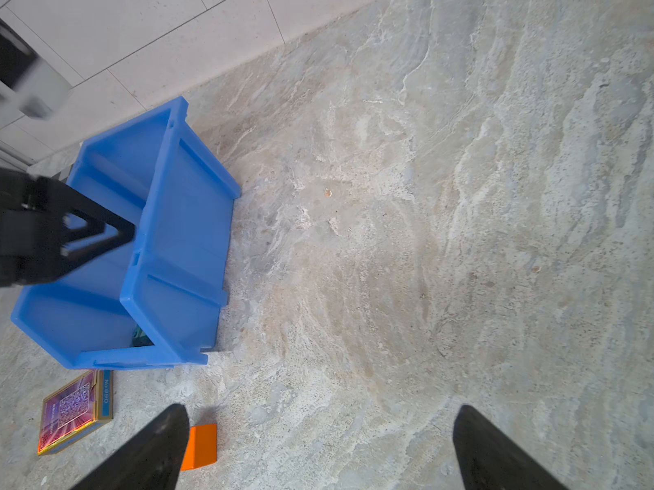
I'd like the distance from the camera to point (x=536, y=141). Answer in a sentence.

Point (x=536, y=141) has a depth from the camera of 10.1 inches.

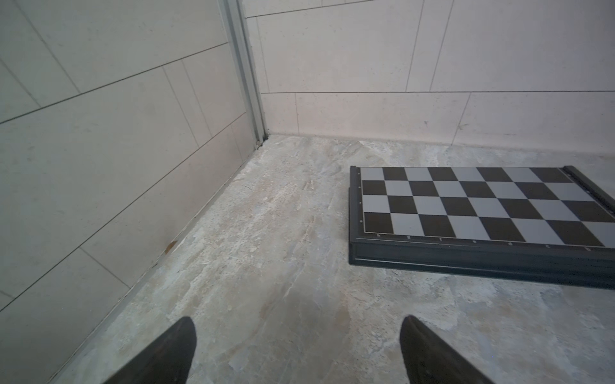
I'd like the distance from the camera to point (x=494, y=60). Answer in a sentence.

Point (x=494, y=60) has a depth from the camera of 12.5 inches.

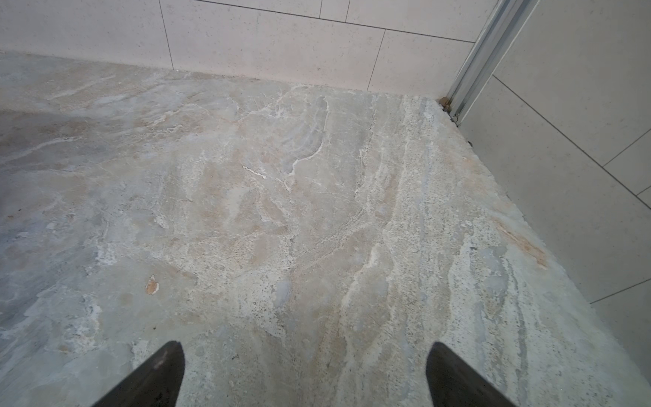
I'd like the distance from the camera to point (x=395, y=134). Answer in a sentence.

Point (x=395, y=134) has a depth from the camera of 13.3 inches.

